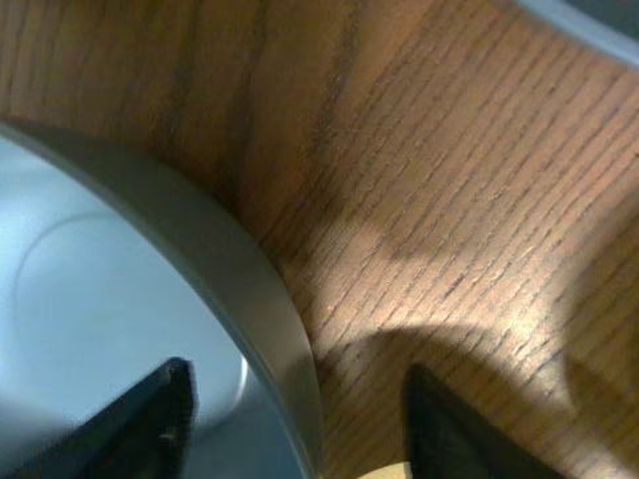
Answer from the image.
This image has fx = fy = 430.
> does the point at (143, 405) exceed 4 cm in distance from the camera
yes
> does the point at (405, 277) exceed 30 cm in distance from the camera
no
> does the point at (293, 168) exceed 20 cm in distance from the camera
no
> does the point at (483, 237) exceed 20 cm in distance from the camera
no
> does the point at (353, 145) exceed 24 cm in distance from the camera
no
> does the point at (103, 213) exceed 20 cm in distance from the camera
no
